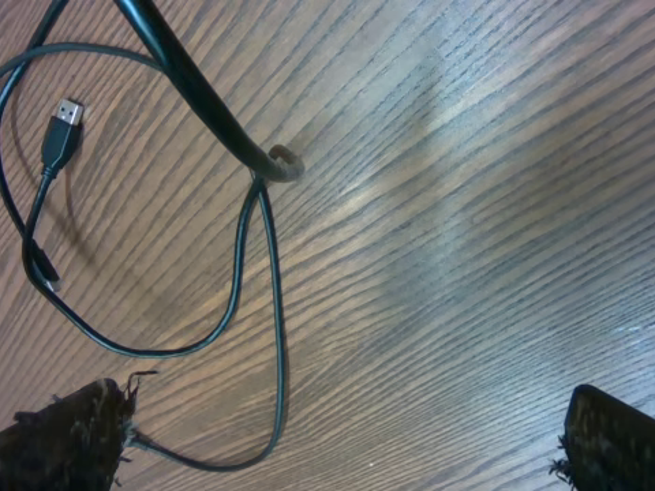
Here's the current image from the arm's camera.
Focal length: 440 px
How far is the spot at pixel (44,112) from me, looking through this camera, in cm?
~28.5 centimeters.
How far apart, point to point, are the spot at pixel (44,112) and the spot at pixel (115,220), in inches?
~3.1 inches.
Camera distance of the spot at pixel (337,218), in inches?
~9.2 inches.
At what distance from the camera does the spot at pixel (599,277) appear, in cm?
~19.4 centimeters.
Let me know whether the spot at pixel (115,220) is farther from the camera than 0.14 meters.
Yes.
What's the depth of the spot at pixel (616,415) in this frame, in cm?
~7.6 centimeters.
